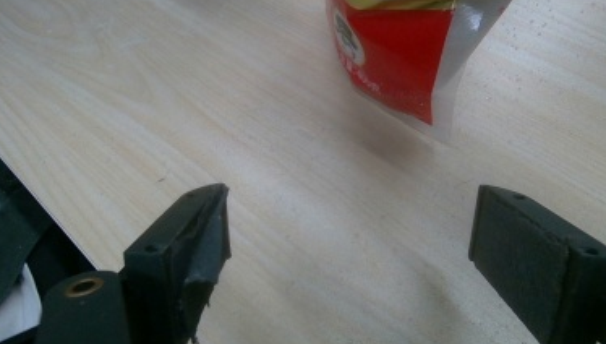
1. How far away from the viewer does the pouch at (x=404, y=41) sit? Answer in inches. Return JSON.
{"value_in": 4.2}
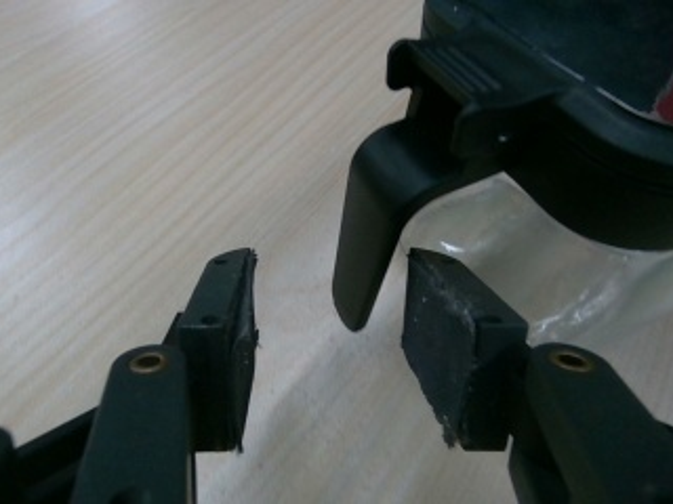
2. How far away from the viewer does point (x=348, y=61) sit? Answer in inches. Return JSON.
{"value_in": 9.2}
